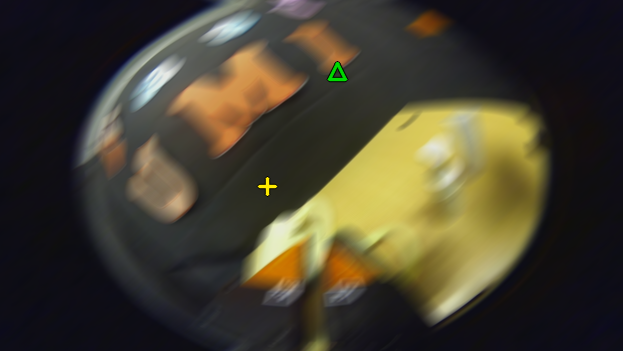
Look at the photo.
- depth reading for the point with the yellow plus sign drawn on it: 54.4 cm
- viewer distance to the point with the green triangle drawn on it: 46.8 cm
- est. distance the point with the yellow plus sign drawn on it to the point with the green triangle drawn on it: 57.1 cm
